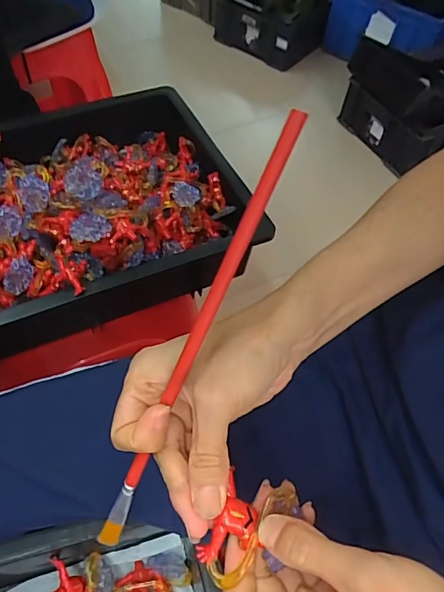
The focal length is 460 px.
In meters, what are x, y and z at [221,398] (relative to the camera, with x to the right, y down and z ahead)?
(-0.001, 0.050, 0.220)

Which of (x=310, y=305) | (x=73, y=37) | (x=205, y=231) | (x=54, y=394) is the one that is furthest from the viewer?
(x=73, y=37)

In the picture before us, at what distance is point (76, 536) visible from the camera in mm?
334

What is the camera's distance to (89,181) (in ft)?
1.54

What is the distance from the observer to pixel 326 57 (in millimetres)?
1902

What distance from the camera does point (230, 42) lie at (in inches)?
76.77

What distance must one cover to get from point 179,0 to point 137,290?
7.133 feet

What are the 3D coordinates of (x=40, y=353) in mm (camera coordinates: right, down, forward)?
(-231, 74, 571)

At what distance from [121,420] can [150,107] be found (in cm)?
55.6

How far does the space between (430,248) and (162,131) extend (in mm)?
487

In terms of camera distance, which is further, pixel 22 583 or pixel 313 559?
pixel 22 583

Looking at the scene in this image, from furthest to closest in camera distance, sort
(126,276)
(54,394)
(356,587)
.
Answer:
1. (126,276)
2. (54,394)
3. (356,587)

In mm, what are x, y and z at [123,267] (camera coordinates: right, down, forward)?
(-111, -31, 514)

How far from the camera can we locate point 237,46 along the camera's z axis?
6.343 feet

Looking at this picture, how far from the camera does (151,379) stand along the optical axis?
0.24 m

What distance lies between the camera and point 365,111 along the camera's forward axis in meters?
1.55

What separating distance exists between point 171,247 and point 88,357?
0.637ft

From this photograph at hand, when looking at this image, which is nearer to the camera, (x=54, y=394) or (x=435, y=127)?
(x=54, y=394)

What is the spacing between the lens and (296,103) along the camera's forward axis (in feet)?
5.73

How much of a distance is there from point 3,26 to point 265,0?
118.1 cm

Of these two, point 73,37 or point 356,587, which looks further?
point 73,37

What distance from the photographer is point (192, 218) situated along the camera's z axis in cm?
56.4

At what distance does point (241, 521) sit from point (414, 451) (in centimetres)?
16.6
